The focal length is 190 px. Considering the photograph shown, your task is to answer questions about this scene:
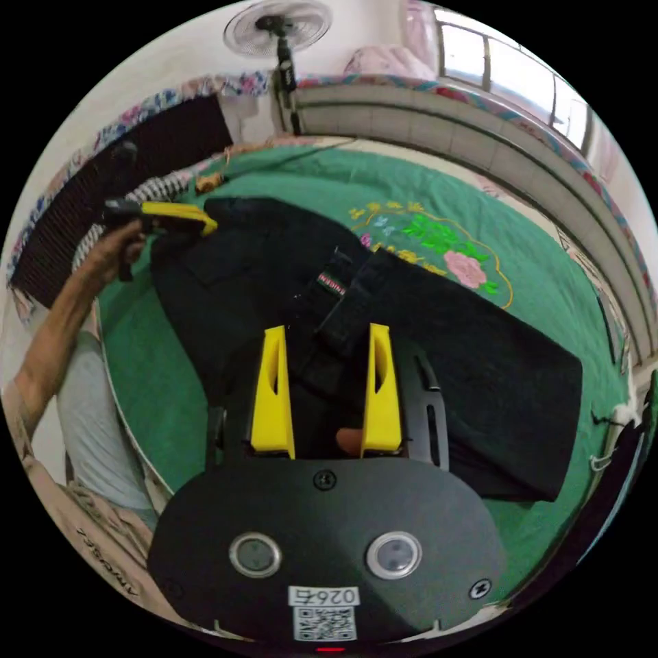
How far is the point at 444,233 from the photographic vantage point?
0.794 feet

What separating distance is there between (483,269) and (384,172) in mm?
299

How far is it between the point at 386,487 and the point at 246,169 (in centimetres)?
70.2

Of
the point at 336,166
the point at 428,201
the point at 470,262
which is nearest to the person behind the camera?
the point at 470,262

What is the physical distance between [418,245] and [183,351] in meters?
0.327

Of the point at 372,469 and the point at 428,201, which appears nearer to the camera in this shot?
the point at 372,469

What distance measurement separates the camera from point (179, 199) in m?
0.403

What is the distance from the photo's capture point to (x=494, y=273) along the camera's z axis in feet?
0.675

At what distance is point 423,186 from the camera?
0.293m

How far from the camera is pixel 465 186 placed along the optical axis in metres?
0.296

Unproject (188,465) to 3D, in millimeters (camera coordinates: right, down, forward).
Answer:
(-143, 133, 134)

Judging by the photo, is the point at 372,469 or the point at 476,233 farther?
the point at 476,233

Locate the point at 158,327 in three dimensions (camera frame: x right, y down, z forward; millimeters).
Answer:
(-235, -9, 202)

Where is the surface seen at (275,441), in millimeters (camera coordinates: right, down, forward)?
(-19, 38, 60)

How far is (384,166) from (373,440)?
509mm

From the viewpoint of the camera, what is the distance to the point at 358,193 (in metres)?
0.303

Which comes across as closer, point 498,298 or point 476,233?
point 498,298

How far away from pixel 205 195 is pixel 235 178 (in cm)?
9.8

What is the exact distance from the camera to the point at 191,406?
0.522 ft

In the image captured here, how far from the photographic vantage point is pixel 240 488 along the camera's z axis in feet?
0.133

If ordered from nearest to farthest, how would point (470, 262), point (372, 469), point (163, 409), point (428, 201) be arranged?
point (372, 469) < point (163, 409) < point (470, 262) < point (428, 201)

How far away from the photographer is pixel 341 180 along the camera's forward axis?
33.5 centimetres

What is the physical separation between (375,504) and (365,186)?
440mm
